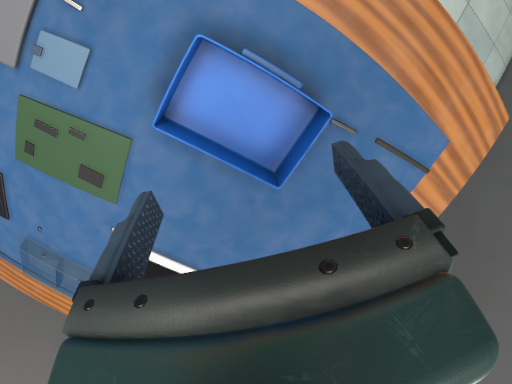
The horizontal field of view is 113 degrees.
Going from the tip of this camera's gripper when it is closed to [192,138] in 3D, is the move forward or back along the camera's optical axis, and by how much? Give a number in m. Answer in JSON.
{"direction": "forward", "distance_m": 0.156}

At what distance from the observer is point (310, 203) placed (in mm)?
406

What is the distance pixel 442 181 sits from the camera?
41.0 centimetres

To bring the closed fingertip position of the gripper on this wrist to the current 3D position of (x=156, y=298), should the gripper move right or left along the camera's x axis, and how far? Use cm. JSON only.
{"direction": "left", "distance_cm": 1.8}

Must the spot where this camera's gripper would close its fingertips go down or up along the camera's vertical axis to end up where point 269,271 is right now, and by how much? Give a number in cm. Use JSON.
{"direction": "down", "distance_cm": 2.6}

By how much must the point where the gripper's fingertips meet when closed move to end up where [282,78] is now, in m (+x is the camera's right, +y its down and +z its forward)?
(0.037, -0.118, 0.112)

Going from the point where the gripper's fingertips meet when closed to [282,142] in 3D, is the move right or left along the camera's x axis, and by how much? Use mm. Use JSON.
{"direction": "right", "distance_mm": 44}

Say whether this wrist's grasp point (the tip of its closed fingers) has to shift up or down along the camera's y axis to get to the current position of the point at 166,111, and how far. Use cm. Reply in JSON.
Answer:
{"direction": "up", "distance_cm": 9.7}

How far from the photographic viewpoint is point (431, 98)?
324 mm

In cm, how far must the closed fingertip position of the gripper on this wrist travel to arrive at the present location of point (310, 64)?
22.3

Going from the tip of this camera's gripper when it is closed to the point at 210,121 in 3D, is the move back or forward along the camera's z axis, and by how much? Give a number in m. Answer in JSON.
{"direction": "forward", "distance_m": 0.170}

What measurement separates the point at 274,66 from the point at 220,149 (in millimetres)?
127

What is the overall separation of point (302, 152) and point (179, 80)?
17.7cm

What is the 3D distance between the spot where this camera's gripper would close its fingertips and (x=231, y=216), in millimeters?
261

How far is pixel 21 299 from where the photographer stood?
69.9cm

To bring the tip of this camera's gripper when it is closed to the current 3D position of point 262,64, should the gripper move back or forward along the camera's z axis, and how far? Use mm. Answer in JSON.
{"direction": "forward", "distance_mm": 102}

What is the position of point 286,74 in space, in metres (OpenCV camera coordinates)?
(0.033, -0.128, 0.261)

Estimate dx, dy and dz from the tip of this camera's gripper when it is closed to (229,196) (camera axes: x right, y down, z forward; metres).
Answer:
(-0.032, 0.014, 0.235)

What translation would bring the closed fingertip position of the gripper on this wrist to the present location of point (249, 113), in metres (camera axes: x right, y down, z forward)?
(0.000, -0.094, 0.169)

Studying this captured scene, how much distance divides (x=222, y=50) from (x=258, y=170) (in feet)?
0.530
